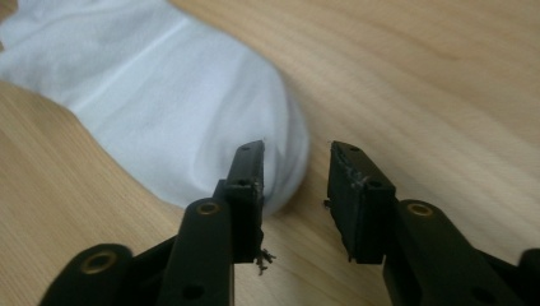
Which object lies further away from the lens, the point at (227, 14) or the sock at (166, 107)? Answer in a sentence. From the camera's viewpoint, the farther of the point at (227, 14) and the sock at (166, 107) is the point at (227, 14).
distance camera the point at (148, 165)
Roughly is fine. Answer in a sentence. From where the picture was taken, the point at (148, 165) is about 133 mm away.
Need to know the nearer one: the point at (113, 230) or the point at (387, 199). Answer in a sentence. Comparing how far the point at (113, 230) and the point at (387, 199) are from the camera, the nearer is the point at (387, 199).
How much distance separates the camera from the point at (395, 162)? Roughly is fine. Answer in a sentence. Relative to the camera, the point at (395, 162) sits at a depth of 124 mm.
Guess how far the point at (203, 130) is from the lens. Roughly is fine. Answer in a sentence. The point at (203, 130) has a depth from the camera of 122 mm.
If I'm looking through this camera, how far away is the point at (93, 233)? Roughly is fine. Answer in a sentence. The z-distance from the camera to the point at (93, 233) is 145 mm.
